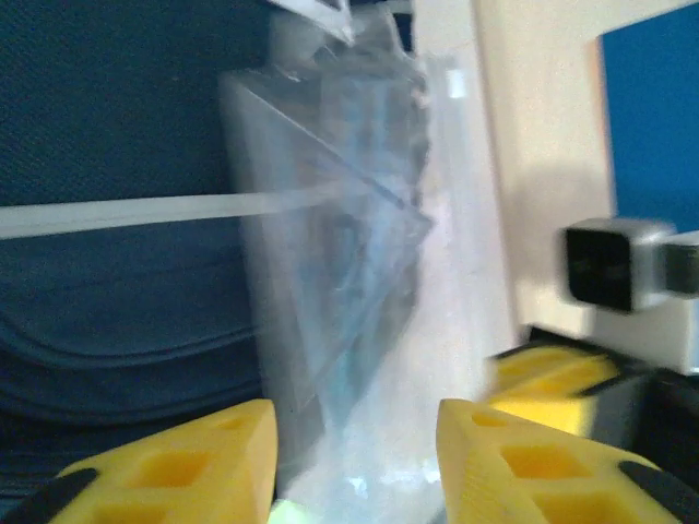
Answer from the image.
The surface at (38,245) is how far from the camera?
0.131 metres
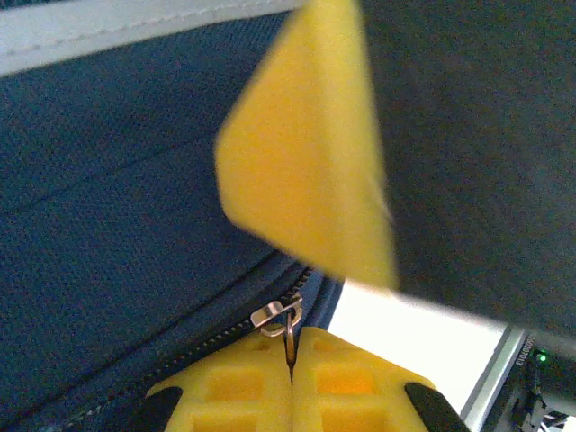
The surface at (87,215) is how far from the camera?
0.061 metres
